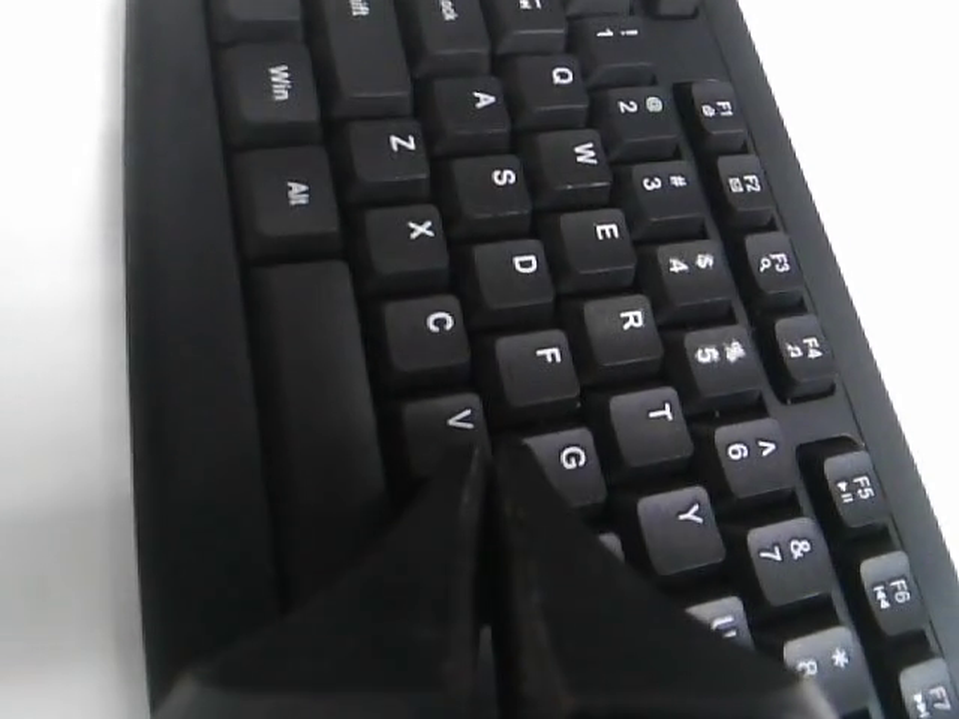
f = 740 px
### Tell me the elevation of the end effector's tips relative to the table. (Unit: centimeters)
The tips are 2.6 cm up.

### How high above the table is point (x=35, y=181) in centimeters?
It's 0.0 cm up.

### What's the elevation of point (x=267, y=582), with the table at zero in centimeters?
Its height is 1.7 cm.

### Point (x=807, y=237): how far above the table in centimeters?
It's 2.1 cm up.

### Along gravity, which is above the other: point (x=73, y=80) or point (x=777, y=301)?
It's point (x=777, y=301).

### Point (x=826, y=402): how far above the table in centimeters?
It's 2.0 cm up.

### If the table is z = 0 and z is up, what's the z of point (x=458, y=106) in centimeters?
Its height is 2.0 cm.

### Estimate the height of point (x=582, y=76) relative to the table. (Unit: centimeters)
Its height is 1.9 cm.

